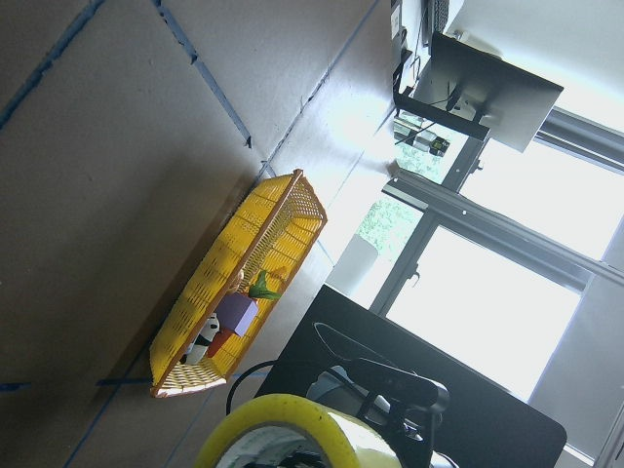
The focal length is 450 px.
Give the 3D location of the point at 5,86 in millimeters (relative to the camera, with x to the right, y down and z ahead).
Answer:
(-221, -108, 325)

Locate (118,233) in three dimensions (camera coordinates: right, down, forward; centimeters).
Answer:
(-21.7, -0.4, 50.7)

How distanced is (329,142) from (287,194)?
0.28 metres

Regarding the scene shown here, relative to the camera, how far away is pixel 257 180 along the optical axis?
0.74 metres

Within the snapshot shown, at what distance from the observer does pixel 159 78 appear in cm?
45.0

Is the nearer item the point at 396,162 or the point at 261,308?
the point at 261,308

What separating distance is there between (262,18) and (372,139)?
66.7cm

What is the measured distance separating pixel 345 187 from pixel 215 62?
0.70m

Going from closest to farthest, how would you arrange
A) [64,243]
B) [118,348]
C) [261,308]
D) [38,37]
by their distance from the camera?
[38,37], [64,243], [118,348], [261,308]

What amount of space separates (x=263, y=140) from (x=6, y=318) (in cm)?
40.6

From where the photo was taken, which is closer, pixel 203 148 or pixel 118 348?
pixel 203 148

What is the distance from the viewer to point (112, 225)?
1.618ft

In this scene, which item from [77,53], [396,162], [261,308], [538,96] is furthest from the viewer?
[396,162]

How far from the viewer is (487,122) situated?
52.22 inches

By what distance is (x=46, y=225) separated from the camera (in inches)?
16.39

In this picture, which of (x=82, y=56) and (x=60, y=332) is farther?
(x=60, y=332)

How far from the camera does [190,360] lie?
722 mm

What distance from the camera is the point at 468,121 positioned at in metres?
1.27

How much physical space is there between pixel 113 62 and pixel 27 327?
27.5 cm

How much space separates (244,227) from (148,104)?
27.3cm

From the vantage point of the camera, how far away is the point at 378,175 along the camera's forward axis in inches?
55.82

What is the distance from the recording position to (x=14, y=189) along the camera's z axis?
1.217ft

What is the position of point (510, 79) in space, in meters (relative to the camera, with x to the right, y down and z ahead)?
(0.463, -0.368, 1.059)
